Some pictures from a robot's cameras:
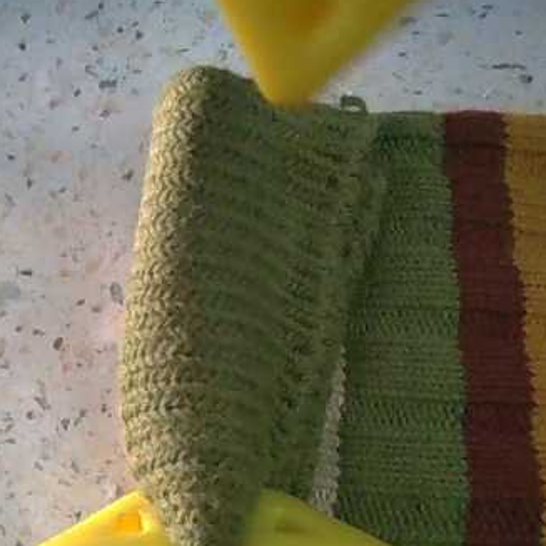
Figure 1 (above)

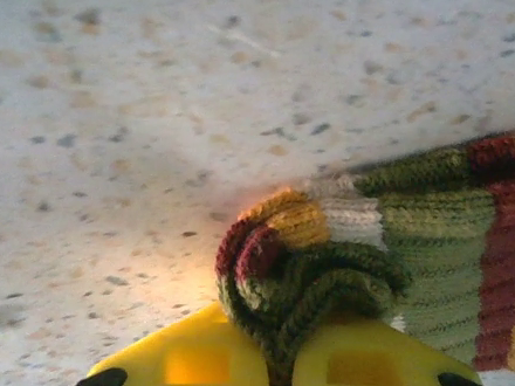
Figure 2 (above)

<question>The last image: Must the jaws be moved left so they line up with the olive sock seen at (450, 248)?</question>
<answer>no</answer>
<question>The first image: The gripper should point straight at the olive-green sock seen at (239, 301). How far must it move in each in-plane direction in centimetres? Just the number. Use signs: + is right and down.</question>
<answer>[+0.3, -3.4]</answer>
